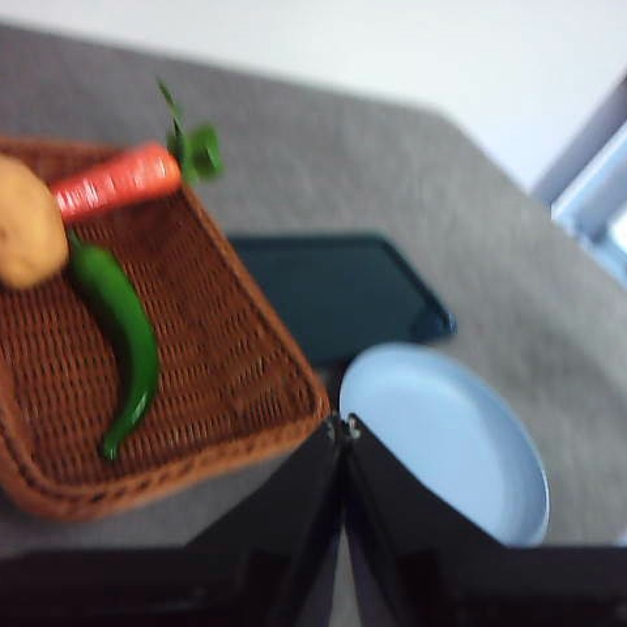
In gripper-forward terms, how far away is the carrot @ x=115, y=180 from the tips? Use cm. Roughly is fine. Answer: 34 cm
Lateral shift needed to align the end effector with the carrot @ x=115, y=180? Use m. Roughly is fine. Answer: left by 0.17 m
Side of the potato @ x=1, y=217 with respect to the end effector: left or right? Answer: left
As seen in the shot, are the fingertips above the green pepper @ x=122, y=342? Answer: no
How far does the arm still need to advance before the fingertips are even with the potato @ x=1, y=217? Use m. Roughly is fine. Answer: 0.24 m
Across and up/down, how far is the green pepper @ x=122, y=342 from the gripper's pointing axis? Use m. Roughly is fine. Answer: left by 0.14 m, then down by 0.08 m
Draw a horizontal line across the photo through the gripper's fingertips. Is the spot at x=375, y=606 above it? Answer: no
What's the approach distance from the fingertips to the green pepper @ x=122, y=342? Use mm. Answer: 241 mm
